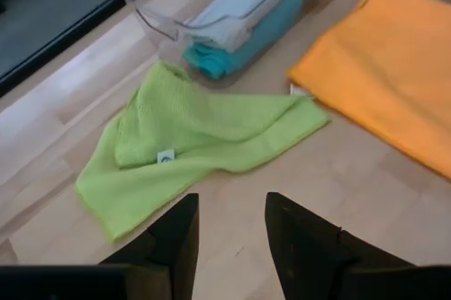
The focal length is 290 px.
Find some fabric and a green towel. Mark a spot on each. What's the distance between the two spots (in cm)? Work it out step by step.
Fabric: pixel (218, 63), depth ≈ 36.0 cm
Green towel: pixel (226, 131), depth ≈ 33.1 cm
Offset across the image ≈ 8.7 cm
Depth offset = 36.0 − 33.1 = 2.9 cm
Total distance = √(offset across the image² + depth offset²) = √(8.7² + 2.9²) = 9.2 cm
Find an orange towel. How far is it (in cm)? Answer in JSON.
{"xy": [393, 68], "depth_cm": 33.8}
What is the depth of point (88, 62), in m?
0.468
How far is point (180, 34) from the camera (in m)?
0.393
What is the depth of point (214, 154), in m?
0.329
